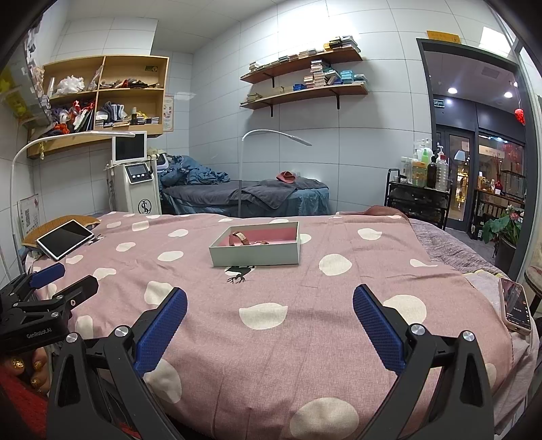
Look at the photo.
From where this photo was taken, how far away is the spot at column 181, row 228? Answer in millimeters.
About 709 mm.
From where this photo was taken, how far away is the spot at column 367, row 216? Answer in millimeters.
About 647 mm.
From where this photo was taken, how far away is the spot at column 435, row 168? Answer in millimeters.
About 761 mm.
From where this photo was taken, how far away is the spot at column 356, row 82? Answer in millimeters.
About 1097 mm.
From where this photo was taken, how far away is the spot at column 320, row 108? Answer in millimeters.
About 1483 mm.
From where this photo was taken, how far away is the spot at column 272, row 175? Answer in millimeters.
About 1998 mm.
